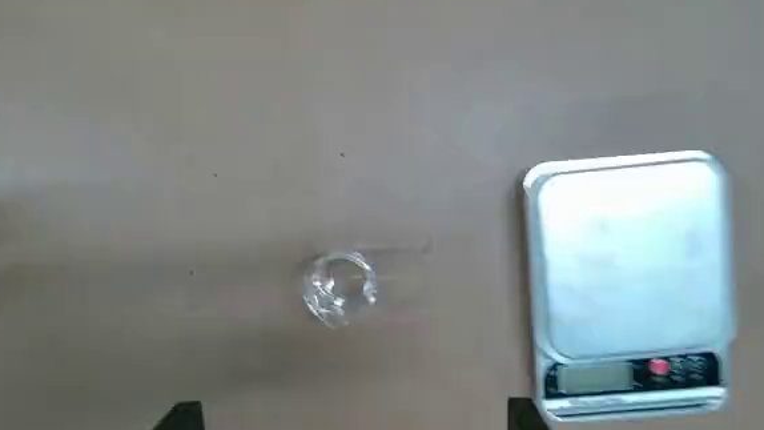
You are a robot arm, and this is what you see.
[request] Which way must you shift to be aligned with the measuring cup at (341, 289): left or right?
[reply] Left.
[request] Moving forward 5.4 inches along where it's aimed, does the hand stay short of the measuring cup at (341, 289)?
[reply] Yes.
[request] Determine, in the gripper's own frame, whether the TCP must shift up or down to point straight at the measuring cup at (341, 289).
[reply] Down.
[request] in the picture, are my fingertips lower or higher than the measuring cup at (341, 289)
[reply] Lower.
